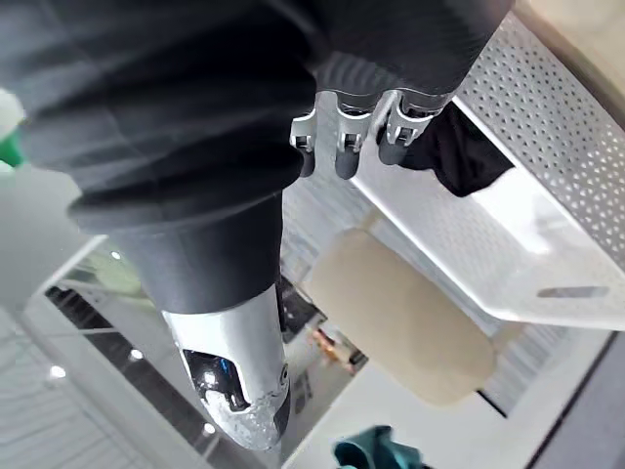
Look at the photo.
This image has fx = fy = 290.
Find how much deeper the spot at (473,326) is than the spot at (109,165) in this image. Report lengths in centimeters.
52

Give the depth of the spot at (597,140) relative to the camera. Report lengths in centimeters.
30

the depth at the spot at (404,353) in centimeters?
60

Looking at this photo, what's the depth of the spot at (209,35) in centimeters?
4

